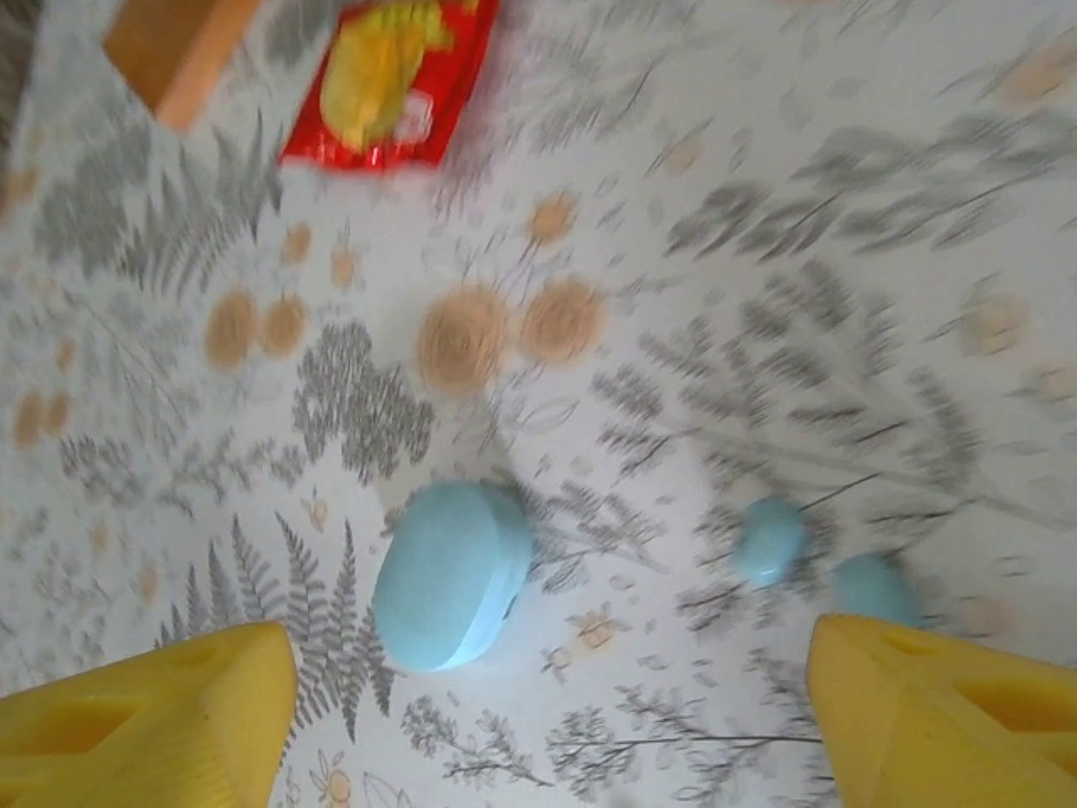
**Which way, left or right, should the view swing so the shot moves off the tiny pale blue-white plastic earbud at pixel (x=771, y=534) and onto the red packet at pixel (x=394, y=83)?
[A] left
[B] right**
A

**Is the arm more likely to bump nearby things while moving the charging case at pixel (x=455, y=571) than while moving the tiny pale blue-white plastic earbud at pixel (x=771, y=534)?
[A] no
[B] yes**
B

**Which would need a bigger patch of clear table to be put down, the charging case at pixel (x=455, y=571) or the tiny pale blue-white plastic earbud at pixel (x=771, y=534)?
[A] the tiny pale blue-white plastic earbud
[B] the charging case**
B

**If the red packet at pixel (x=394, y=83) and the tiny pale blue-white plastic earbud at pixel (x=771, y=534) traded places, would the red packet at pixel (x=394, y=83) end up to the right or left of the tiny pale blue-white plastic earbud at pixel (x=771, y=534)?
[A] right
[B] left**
A

